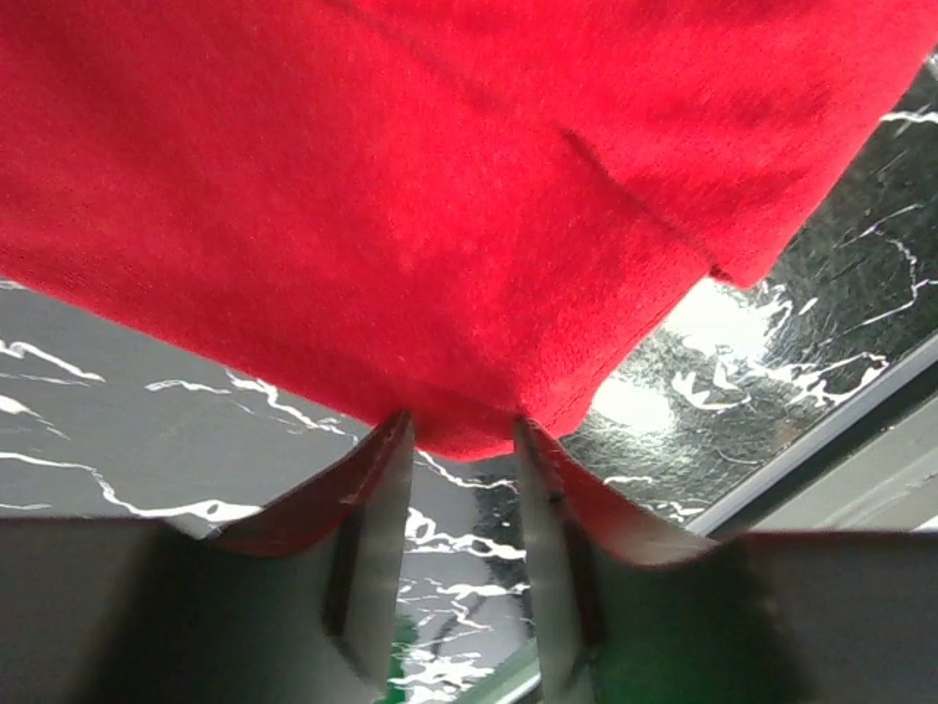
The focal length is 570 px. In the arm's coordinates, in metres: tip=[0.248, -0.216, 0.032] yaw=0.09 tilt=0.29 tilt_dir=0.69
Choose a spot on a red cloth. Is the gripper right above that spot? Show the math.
Red cloth: at (431, 209)
Going straight down, the gripper lands at: (462, 426)
Gap right in the image: about -0.005 m
Gap up in the image: about 0.058 m
Image right, in the arm's axes = (cos(yaw), sin(yaw)) = (cos(0.09), sin(0.09)) = (0.996, 0.090)
Image up, in the arm's axes = (-sin(yaw), cos(yaw)) = (-0.090, 0.996)
Move = gap right * image right + gap up * image up = -0.005 * (0.996, 0.090) + 0.058 * (-0.090, 0.996) = (-0.010, 0.057) m
New position = tip + move = (0.248, -0.216) + (-0.010, 0.057) = (0.238, -0.159) m
Length of the move = sqrt((-0.010)^2 + 0.057^2) = 0.058 m
Lined up (within 0.02 m)? 0.058 >= 0.02, so no
